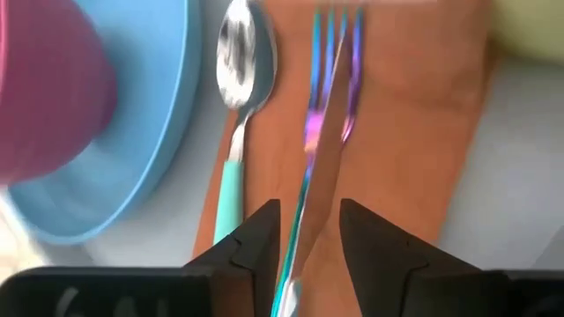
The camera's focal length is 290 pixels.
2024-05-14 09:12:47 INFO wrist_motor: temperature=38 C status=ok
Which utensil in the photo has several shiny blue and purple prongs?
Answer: A fork
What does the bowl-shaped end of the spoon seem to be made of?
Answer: It seems to be made of shiny metal.
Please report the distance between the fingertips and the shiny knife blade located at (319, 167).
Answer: 29 mm, roughly.
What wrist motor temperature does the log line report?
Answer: The log line reports a wrist motor temperature of 38 C.
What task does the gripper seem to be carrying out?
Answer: Setting out cutlery
